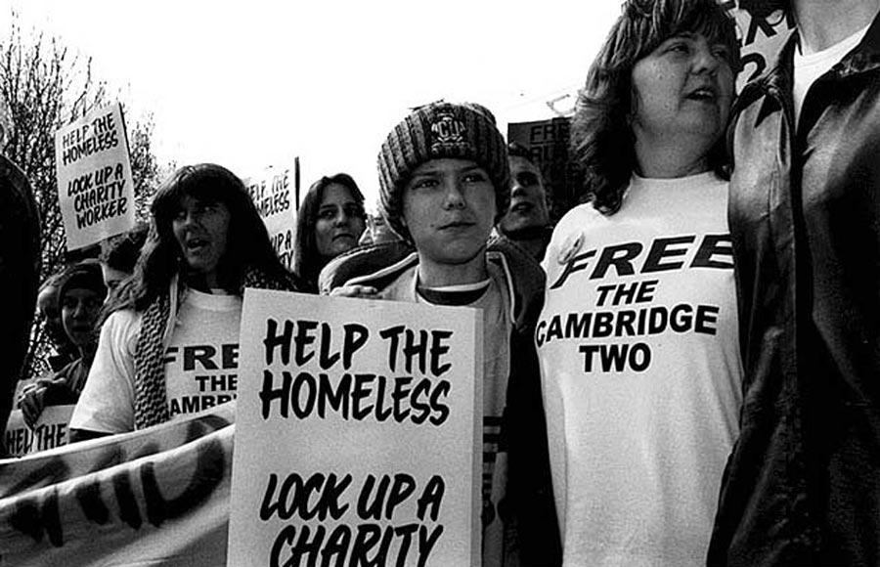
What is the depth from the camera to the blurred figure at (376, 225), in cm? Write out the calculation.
Edge pixels: (360, 238), (400, 238)
Actual size parallel to the image plane ≈ 15.6 cm
Size in the image = 400 − 360 = 40 px
Focal length ≈ 1200 px
Distance = focal length × actual size ÷ size in the image = 1200 × 15.6 ÷ 40 = 468.0 cm
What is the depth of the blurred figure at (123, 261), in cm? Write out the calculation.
Edge pixels: (138, 222), (112, 291)
Actual size parallel to the image plane ≈ 33.1 cm
Size in the image = √((138 − 112)² + (291 − 222)²) = 74 px
Distance = focal length × actual size ÷ size in the image = 1200 × 33.1 ÷ 74 = 536.8 cm
